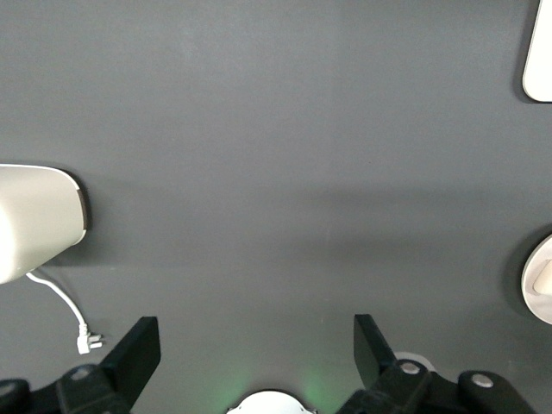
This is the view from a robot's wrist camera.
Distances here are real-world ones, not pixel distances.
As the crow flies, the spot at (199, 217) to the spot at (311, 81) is 280 mm.
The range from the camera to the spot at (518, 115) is 491 mm.
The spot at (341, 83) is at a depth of 487 mm.
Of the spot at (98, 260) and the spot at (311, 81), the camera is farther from the spot at (98, 260).
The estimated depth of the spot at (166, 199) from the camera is 553 mm.
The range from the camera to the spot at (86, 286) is 610 mm.
